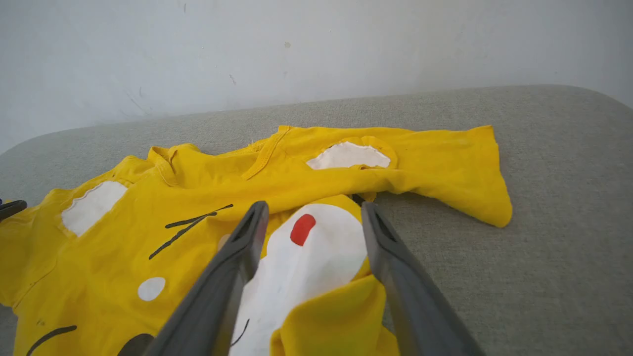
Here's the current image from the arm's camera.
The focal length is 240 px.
Camera-to-pale wall at <297, 49> range?
a. 16.1 inches
b. 169.8 inches
c. 35.4 inches
d. 77.5 inches
a
Does pixel <455, 226> or pixel <43, 118> sit farther from the camera?
a. pixel <43, 118>
b. pixel <455, 226>
a
Pixel <173, 170> or pixel <380, 106>, farther from camera?
a. pixel <173, 170>
b. pixel <380, 106>
b
pixel <586, 121> further from lens than pixel <503, 183>
a. No
b. Yes
b
Could you estimate how far pixel <166, 122> is from the camera?
a. 29.2 inches
b. 15.3 inches
b
What's the straight distance from pixel <503, 183> over to the pale wall at <297, 49>?
a. 21.2 inches
b. 14.1 inches
b
